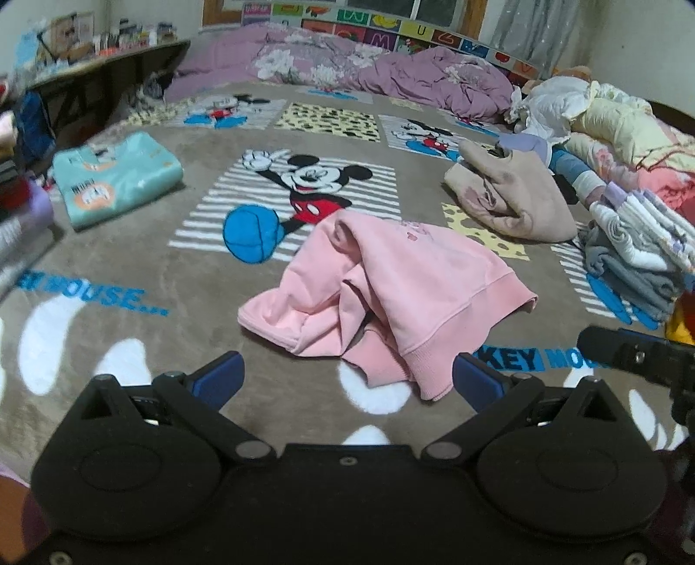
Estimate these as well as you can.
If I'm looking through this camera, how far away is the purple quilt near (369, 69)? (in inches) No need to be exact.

48 inches

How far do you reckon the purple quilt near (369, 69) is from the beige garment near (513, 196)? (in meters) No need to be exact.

1.10 meters

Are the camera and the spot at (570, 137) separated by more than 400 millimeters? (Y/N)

Y

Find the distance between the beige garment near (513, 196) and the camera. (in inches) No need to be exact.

19 inches

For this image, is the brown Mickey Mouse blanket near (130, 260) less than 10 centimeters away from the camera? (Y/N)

N

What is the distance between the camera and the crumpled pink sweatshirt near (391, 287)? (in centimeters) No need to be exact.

27 centimeters

